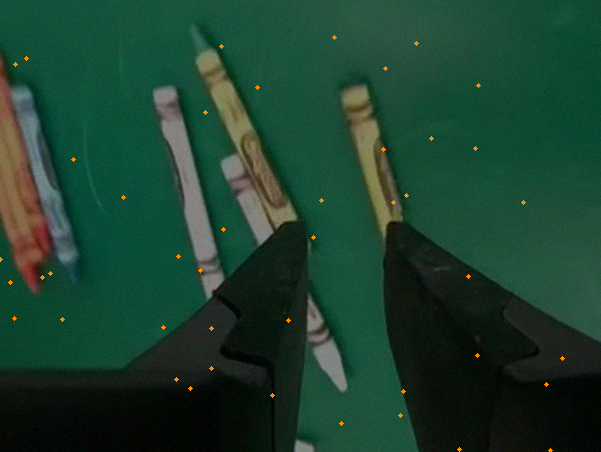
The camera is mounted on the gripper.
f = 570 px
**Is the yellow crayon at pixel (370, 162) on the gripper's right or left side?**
Right.

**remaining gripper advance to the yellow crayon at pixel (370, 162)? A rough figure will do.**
About 3in.

